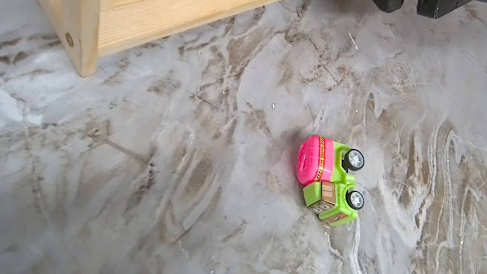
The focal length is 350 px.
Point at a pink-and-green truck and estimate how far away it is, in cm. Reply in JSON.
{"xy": [329, 180], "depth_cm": 21.1}
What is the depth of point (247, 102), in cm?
23.1
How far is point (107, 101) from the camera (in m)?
0.19
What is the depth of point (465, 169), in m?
0.31
